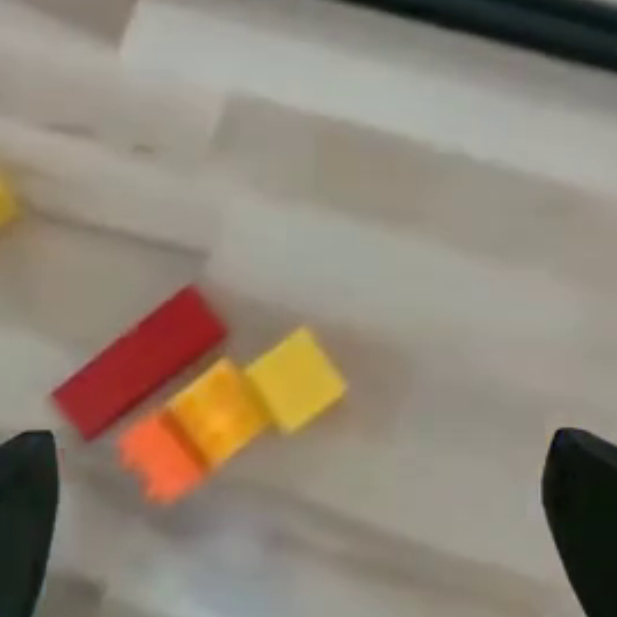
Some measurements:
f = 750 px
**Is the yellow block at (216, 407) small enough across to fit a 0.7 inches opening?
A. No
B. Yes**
A

